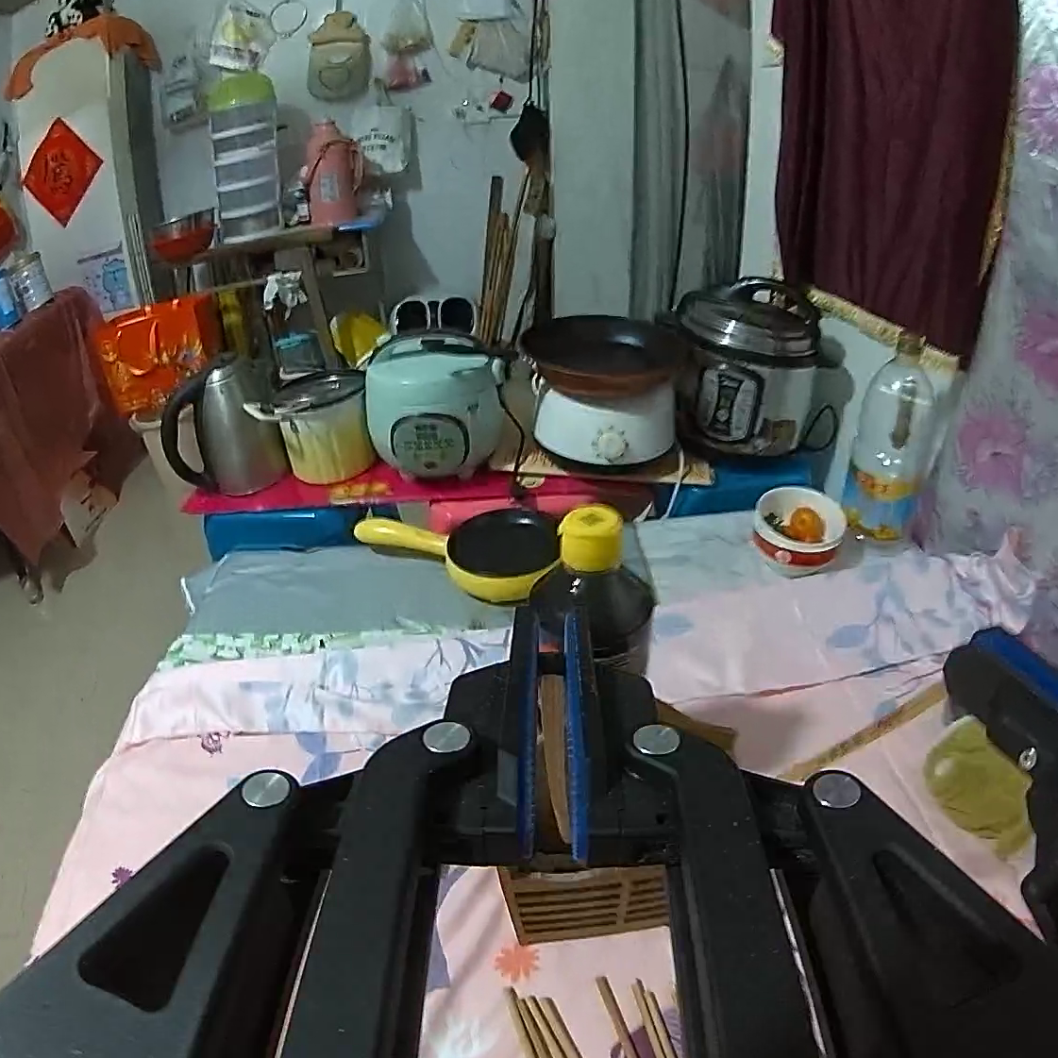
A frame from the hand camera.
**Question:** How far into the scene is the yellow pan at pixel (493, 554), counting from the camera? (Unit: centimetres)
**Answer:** Looks like 68.3 centimetres.

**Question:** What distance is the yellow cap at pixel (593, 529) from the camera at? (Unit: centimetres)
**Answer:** 31.1 centimetres or so.

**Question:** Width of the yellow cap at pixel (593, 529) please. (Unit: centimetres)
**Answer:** 3.2 centimetres, roughly.

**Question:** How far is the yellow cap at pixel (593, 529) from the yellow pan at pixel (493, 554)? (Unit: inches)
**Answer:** Just about 15.3 inches.

